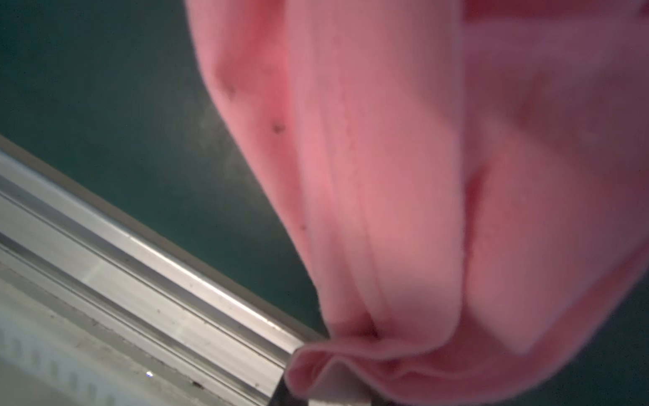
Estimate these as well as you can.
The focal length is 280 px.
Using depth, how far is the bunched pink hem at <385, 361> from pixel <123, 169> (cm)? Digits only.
9.9
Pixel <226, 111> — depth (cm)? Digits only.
7.4
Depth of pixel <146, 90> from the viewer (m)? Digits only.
0.081
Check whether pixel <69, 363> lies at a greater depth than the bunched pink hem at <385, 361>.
yes
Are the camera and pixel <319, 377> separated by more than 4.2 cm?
yes
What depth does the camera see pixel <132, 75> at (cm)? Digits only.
8.1
